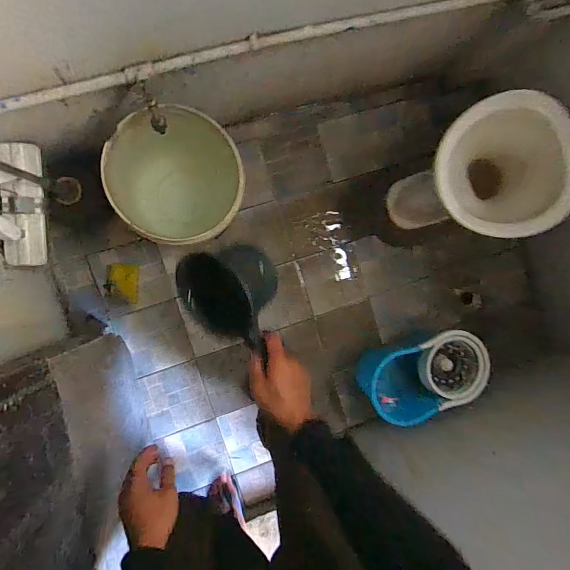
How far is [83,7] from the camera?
0.635m

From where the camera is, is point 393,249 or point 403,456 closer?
point 403,456

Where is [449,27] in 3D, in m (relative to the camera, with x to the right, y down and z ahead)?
(0.477, -0.747, 1.020)

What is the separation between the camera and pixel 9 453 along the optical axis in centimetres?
46.5

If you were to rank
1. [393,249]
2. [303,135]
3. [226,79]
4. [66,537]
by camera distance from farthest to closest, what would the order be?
[393,249]
[303,135]
[226,79]
[66,537]

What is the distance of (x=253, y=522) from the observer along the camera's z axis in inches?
44.42

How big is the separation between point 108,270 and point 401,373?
3.137ft

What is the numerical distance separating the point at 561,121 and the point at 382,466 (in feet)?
3.418

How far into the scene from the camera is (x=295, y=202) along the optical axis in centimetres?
118.2

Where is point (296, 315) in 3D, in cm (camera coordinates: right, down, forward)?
(3.8, 10.2, 117.5)

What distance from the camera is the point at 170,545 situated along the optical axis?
526 mm

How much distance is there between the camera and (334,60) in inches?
42.28

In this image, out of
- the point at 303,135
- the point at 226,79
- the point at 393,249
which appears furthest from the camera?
the point at 393,249

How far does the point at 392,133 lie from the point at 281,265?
62.0cm

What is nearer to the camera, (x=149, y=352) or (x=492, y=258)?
(x=149, y=352)

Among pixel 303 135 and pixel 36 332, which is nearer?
pixel 36 332

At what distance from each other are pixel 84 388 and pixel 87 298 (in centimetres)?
46.6

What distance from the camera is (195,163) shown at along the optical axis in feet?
3.187

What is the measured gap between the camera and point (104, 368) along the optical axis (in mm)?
789

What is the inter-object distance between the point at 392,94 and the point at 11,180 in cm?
113.0

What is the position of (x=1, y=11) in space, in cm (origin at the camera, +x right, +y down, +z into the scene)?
(-47.7, -46.0, 59.1)

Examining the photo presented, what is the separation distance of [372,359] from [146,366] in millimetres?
750

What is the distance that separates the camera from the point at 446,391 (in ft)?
3.497
